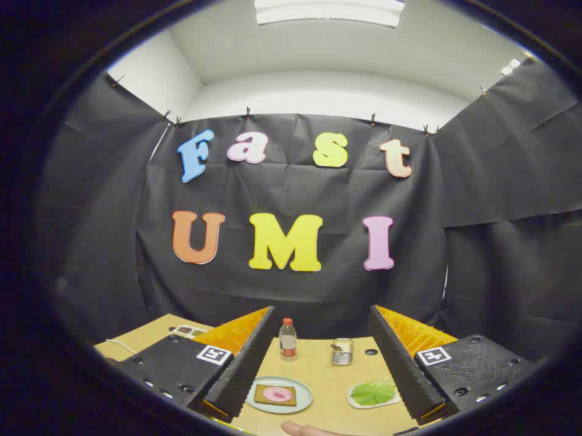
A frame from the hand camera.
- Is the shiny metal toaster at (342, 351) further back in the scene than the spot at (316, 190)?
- no
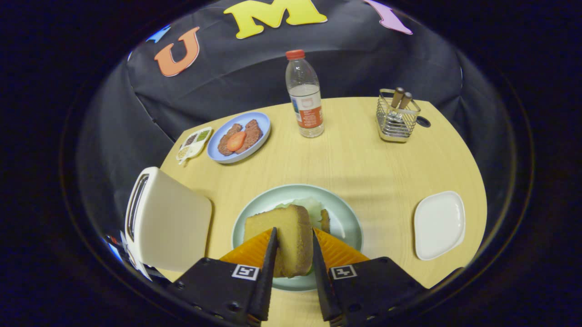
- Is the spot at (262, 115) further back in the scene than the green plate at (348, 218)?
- yes
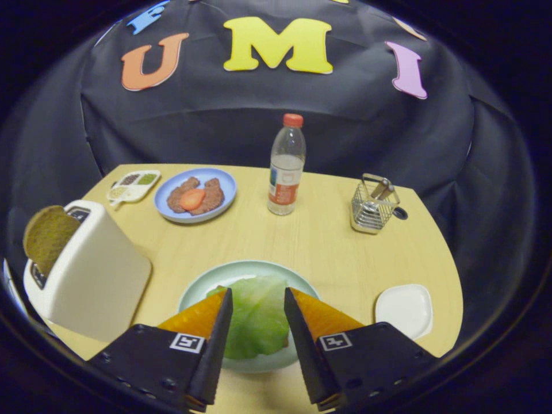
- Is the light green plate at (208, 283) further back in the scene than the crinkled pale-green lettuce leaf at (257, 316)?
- yes
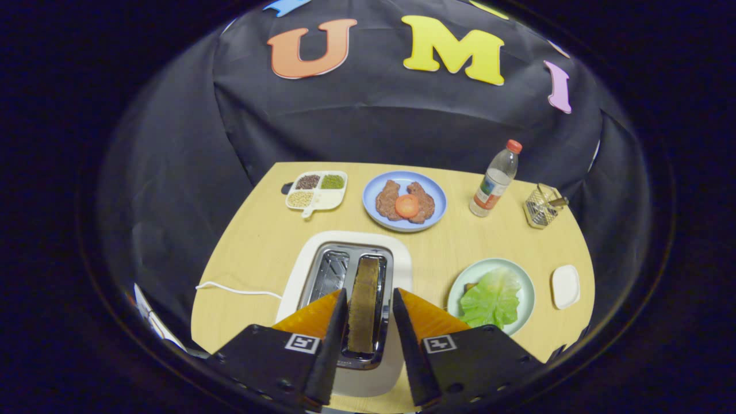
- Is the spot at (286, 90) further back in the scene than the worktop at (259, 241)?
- yes
